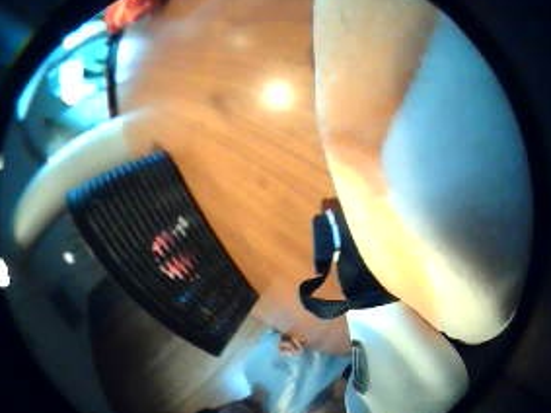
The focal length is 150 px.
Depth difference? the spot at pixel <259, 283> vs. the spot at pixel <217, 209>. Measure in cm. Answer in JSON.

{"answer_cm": 6.4}

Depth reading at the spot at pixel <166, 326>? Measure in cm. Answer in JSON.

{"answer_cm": 12.3}

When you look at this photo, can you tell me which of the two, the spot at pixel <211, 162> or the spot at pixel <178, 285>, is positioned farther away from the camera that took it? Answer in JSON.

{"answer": "spot at pixel <178, 285>"}

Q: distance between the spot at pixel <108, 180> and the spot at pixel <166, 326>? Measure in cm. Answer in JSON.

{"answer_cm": 18.4}

